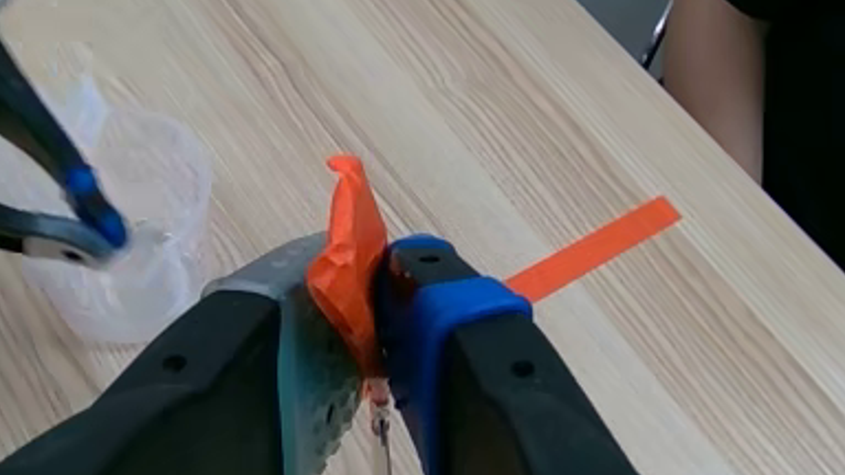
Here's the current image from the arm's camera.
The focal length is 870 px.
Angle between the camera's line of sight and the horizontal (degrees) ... 57°
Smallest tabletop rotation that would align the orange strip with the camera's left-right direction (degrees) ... 33°
